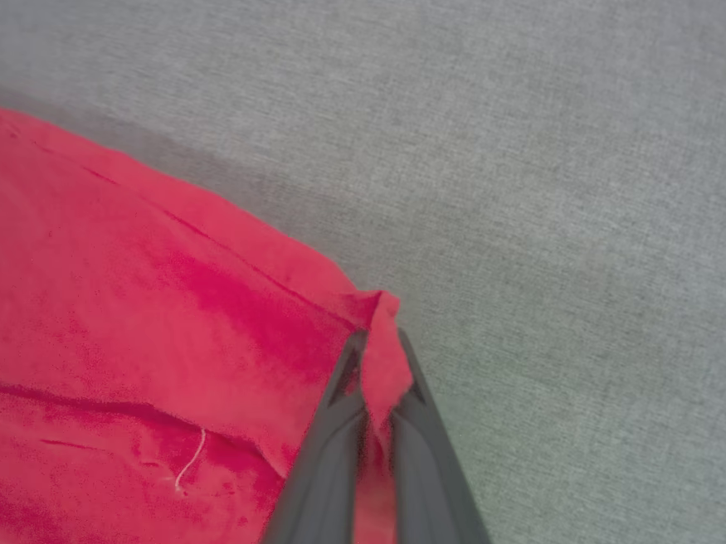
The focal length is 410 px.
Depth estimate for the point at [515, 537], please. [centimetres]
About 15.1 cm

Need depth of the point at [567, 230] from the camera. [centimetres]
About 16.1 cm

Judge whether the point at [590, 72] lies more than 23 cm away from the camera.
No

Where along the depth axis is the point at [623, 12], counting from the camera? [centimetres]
About 17.6 cm

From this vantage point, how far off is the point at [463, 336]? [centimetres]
About 15.9 cm

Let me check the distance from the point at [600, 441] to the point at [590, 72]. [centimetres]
About 15.1 cm

